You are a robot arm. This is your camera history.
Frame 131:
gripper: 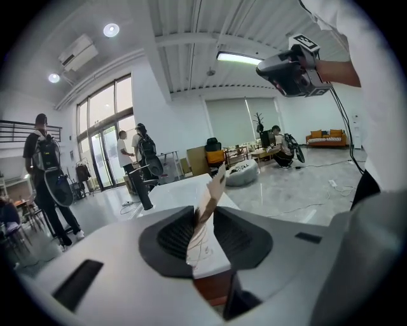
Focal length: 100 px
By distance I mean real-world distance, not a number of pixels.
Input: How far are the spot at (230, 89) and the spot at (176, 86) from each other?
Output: Approximately 6.3 feet.
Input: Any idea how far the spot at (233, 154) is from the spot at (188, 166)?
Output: Looks like 5.4 feet.
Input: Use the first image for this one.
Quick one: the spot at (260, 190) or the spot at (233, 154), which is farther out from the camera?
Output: The farther one is the spot at (233, 154).
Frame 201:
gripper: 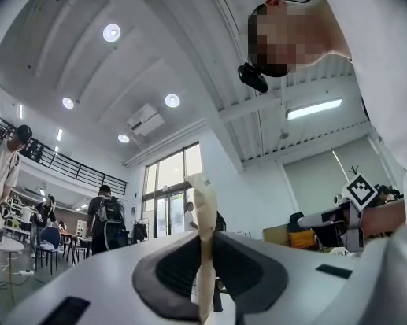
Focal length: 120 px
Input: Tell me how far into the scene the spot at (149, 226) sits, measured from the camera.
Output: Maybe 14.1 feet.
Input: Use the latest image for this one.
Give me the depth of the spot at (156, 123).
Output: Estimated at 15.8 feet.
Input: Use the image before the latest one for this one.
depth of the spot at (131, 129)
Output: About 9.4 feet.
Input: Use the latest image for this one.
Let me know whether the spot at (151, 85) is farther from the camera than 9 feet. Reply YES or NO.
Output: YES
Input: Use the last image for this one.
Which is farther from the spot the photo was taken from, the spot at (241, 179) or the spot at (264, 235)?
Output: The spot at (241, 179) is further away.
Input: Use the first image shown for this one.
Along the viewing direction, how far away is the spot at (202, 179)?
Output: It's roughly 2.3 feet from the lens.
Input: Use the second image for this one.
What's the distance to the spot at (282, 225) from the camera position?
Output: About 7.1 feet from the camera.
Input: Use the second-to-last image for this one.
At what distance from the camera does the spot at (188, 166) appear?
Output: The depth is 9.7 feet.
